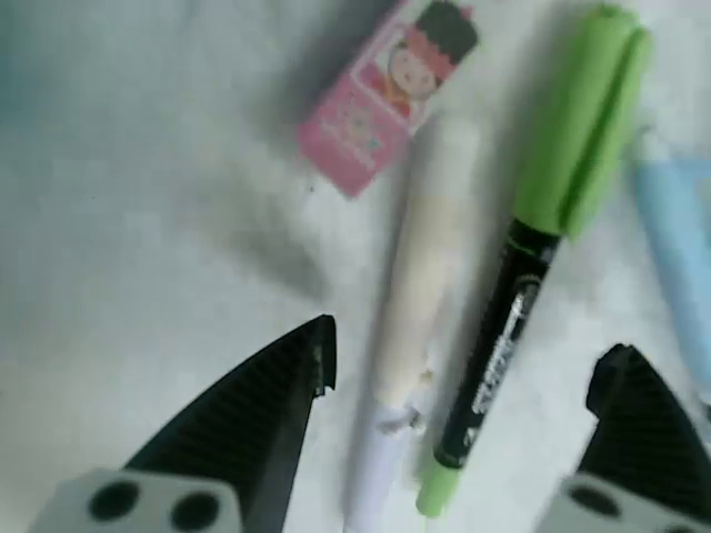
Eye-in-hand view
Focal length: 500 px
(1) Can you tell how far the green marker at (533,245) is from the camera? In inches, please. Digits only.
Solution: 4.7
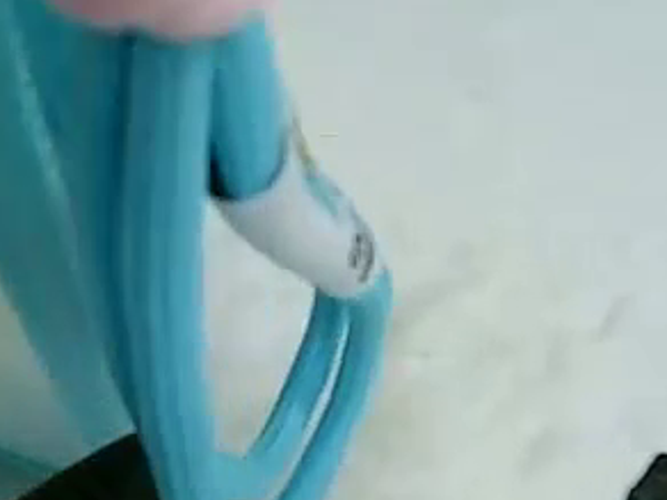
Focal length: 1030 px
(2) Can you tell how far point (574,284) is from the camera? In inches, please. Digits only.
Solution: 8.8
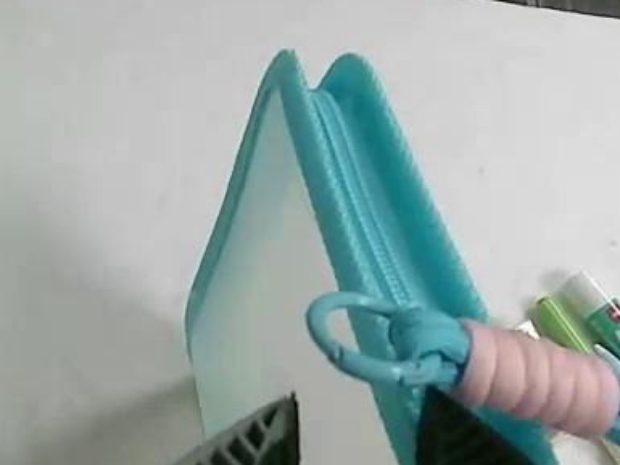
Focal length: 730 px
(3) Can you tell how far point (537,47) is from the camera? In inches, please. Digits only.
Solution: 17.3
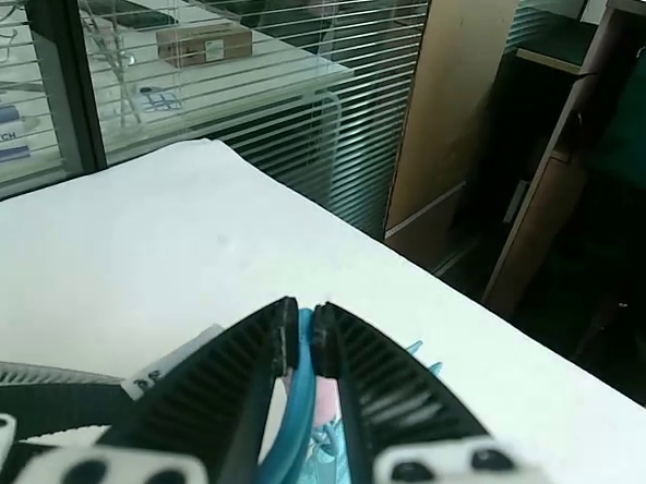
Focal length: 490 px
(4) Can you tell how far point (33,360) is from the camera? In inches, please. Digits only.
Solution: 17.3
